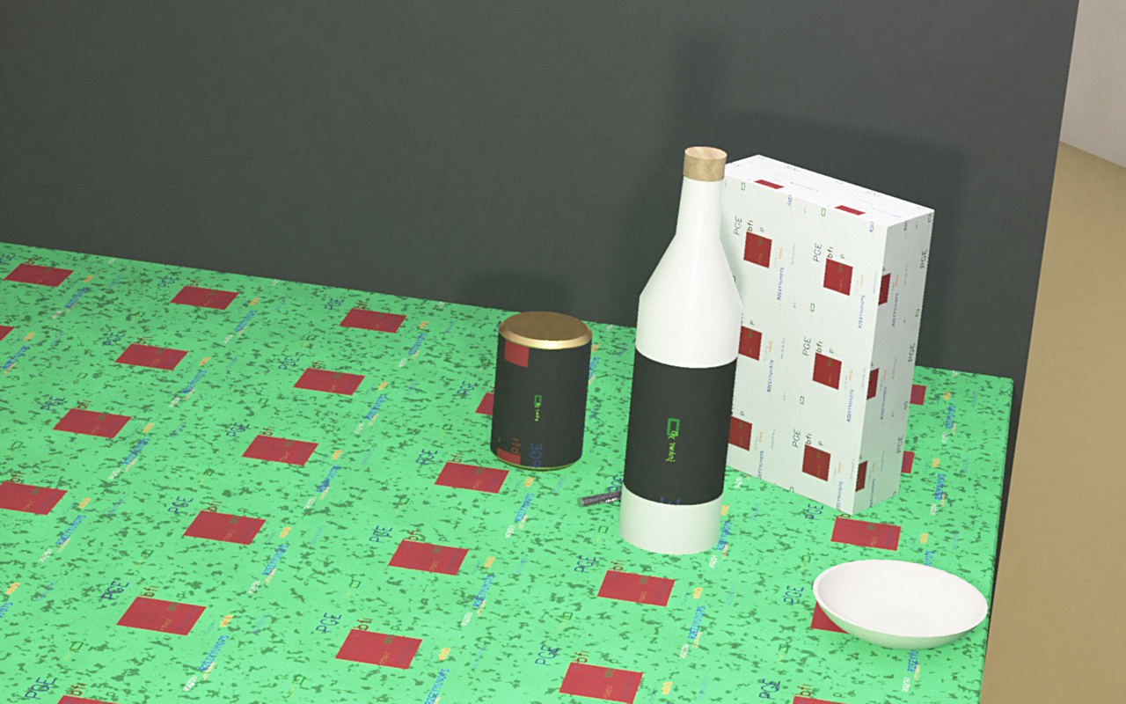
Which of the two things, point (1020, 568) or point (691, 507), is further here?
point (1020, 568)

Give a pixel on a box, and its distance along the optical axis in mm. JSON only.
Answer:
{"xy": [822, 330], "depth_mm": 2266}

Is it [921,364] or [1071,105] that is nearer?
[921,364]

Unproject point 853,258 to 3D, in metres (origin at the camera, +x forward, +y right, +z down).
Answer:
(2.231, 0.220, -0.071)

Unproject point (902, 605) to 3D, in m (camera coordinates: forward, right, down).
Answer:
(2.134, 0.245, 0.184)

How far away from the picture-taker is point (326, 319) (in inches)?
102.49

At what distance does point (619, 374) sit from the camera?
2.53 meters

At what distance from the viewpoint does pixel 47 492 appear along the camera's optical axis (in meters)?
2.21

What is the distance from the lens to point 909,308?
2.26 metres

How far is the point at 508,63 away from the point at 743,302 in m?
0.39

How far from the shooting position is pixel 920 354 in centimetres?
260.2

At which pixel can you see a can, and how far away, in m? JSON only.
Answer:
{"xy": [540, 391], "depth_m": 2.294}

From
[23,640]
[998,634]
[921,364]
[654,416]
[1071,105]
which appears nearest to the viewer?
[23,640]

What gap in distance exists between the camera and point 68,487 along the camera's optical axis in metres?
2.23

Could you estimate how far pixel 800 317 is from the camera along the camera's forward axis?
227.7cm

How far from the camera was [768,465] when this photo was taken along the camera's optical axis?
2.33 metres

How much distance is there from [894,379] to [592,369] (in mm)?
349

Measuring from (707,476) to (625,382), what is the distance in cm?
34.5

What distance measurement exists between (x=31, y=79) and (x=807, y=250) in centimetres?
79.8
